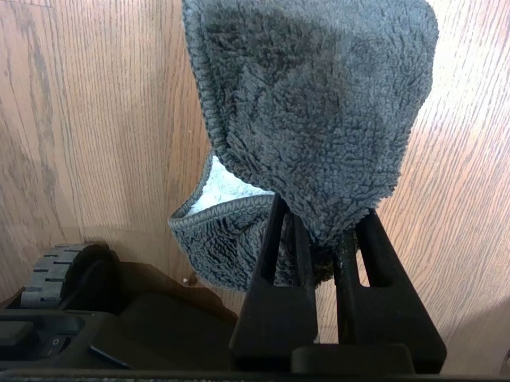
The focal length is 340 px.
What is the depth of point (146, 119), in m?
0.455
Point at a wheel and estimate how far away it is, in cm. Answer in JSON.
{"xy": [61, 266], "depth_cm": 44.1}
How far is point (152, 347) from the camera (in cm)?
37.0
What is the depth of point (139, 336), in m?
0.374
